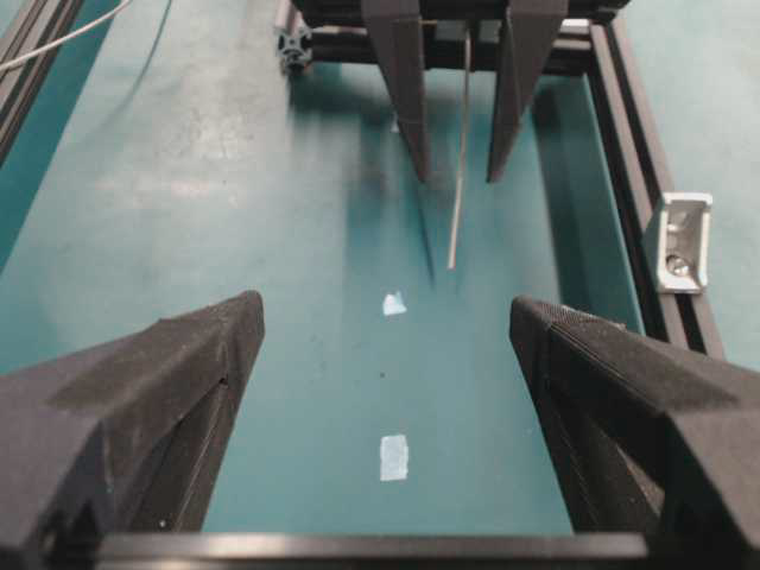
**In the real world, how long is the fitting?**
3.9 cm

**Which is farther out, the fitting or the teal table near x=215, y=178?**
The teal table

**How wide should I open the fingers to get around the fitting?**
2.4 cm

